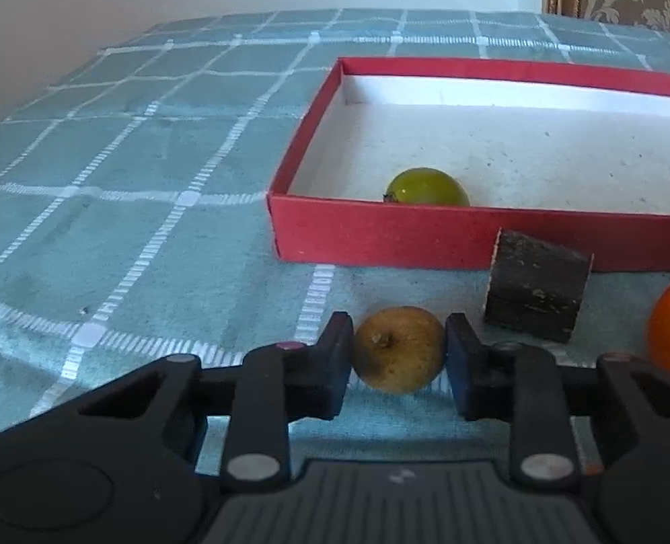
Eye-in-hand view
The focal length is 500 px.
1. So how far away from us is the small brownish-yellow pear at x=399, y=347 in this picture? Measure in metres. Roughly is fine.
~0.14 meters
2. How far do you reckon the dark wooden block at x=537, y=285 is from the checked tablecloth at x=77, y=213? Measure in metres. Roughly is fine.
~0.24 meters
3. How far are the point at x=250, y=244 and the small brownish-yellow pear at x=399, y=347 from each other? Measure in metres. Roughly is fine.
~0.12 meters
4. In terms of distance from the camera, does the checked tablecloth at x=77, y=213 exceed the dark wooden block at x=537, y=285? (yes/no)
yes
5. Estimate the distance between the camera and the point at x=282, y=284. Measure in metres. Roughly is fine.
~0.21 meters
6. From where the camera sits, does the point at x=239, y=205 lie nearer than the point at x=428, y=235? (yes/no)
no
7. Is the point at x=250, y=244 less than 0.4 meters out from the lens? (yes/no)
yes
